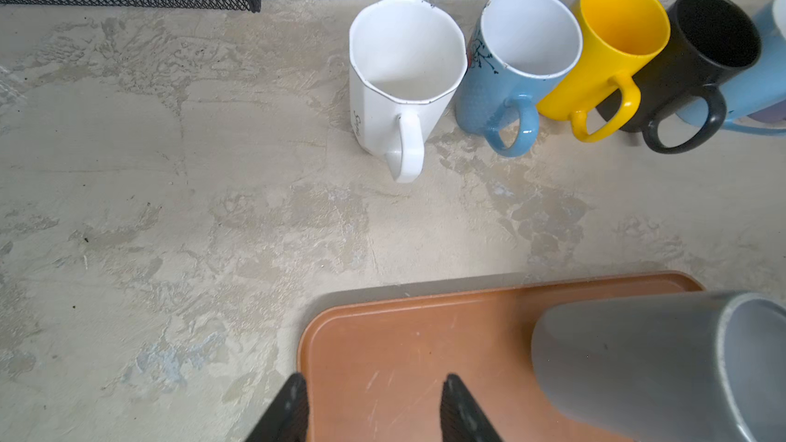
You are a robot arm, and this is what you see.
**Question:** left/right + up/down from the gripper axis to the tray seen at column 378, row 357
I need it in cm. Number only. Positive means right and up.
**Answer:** [0.3, -12.7]

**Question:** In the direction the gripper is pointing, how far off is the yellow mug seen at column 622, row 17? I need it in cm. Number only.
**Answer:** 27.0

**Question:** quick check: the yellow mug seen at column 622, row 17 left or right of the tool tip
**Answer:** right

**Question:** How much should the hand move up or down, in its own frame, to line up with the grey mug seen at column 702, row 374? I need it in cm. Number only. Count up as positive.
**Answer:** -3.1

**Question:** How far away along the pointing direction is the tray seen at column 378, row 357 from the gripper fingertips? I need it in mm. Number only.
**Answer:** 121

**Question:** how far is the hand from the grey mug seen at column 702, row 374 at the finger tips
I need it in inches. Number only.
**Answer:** 5.9

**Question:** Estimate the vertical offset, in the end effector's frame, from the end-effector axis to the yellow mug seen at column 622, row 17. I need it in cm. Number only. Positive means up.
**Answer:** 11.2

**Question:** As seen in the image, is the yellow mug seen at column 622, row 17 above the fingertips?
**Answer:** yes

